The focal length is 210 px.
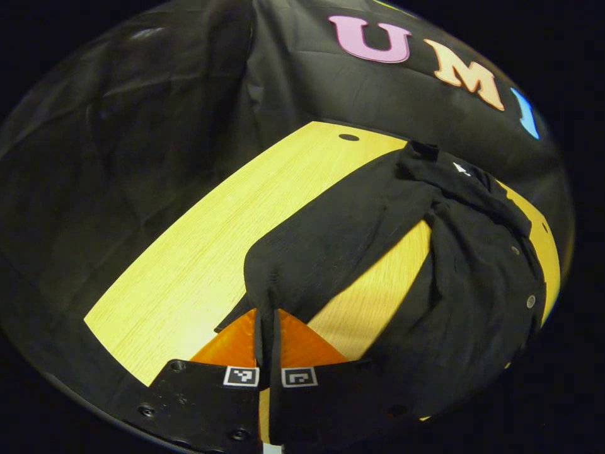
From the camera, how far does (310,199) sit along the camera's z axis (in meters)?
0.247

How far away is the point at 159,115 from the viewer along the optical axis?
0.283 m

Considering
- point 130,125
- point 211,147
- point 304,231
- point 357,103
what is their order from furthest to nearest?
point 357,103 > point 211,147 > point 130,125 > point 304,231

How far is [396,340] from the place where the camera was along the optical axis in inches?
4.86

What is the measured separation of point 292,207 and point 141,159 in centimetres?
34.6

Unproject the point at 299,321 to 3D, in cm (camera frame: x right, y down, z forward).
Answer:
(0.0, 6.9, 11.6)

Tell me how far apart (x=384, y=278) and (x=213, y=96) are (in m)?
0.625

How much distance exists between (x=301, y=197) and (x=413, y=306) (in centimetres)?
19.0

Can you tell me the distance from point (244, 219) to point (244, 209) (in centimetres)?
1.8

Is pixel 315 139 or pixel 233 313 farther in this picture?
pixel 315 139

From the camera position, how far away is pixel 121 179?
0.259 meters

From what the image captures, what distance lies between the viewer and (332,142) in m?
0.419

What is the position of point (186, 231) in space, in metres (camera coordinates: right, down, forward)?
(-0.126, 0.006, 0.193)

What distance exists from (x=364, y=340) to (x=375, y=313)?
26mm

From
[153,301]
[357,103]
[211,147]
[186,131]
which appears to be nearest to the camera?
[153,301]

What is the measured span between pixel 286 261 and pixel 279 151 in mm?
281

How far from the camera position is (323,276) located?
0.161 metres

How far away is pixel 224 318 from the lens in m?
0.130

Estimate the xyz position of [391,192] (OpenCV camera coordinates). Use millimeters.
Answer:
(123, -52, 251)

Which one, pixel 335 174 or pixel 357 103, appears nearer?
pixel 335 174

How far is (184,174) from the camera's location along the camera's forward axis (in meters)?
0.430

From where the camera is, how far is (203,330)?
4.67 inches

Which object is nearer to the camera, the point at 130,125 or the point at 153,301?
the point at 153,301
